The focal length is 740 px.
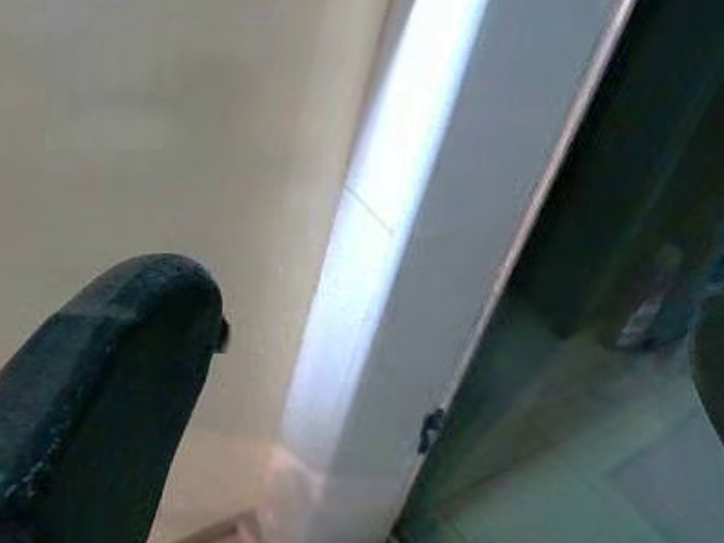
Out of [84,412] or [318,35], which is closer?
[84,412]

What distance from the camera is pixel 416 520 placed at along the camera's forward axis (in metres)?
1.01

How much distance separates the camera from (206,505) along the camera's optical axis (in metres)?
0.82

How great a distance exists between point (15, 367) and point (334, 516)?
79.2cm

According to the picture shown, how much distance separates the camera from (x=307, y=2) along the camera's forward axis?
438mm

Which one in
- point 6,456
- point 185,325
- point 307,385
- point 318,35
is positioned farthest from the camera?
point 307,385

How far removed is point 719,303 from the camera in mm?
92

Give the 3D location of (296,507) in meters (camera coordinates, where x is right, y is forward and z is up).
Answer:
(-0.069, 0.808, -0.251)

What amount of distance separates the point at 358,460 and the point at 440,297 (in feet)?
0.73

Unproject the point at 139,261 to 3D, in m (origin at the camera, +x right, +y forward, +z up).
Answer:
(-0.026, 0.089, 0.001)

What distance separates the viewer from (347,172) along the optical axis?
566mm

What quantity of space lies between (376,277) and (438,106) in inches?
6.05

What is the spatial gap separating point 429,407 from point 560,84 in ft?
1.22

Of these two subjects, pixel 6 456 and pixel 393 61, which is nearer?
pixel 6 456

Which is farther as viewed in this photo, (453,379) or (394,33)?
(453,379)

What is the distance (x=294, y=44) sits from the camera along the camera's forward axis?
0.46 meters

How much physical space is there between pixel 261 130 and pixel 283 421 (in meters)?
0.37

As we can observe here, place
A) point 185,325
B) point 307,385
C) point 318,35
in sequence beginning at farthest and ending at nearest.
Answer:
point 307,385, point 318,35, point 185,325

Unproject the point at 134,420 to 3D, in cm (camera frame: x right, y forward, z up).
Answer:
(-2.3, 7.8, -1.5)

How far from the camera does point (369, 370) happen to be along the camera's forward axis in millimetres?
645

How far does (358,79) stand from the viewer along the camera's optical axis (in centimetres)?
50.5

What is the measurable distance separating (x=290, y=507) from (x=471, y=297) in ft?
1.09

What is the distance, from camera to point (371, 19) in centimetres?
47.4
